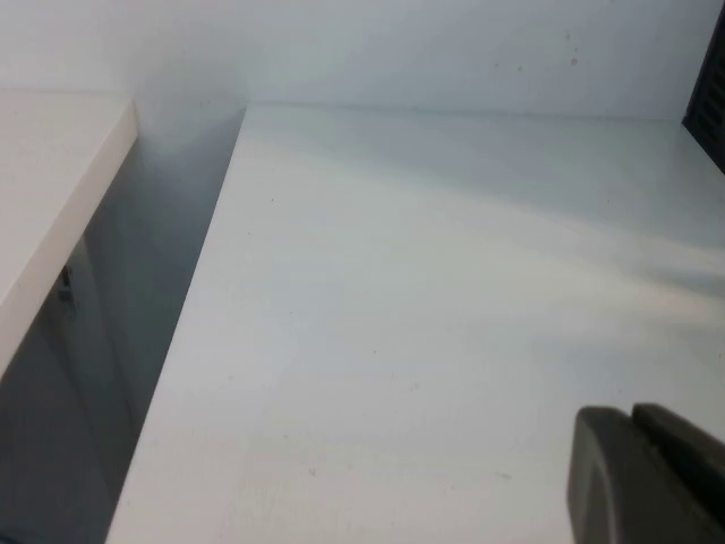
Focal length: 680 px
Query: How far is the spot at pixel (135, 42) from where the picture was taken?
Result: around 54.6 centimetres
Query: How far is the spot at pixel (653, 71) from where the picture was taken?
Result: around 57.0 centimetres
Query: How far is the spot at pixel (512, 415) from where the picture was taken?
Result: around 31.3 centimetres
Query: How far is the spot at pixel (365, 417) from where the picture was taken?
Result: around 30.8 centimetres
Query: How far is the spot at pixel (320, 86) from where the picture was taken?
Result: around 57.2 centimetres
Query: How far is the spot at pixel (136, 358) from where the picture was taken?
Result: around 75.4 centimetres
